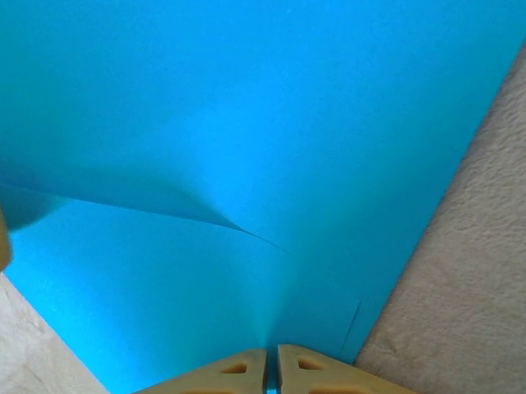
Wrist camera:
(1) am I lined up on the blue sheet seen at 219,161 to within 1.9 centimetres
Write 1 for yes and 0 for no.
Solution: 0
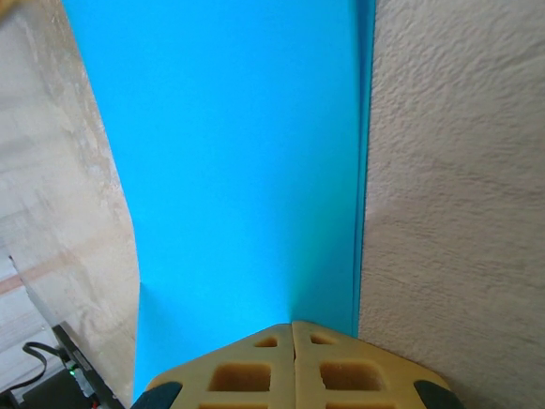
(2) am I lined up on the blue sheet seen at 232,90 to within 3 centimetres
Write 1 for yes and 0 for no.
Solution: 0
